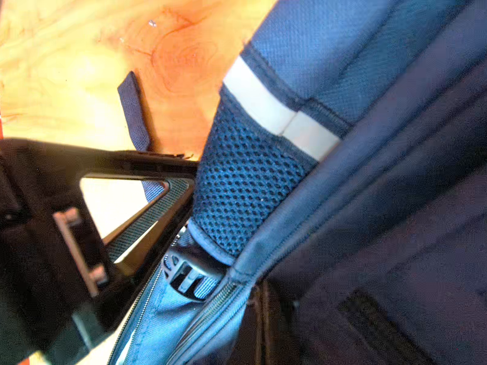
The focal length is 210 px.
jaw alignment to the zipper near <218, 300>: 0.9 inches to the left / 0.5 inches down
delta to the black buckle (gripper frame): 1.4 inches to the left / 0.0 inches up / 0.5 inches forward
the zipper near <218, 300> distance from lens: 4.1 inches
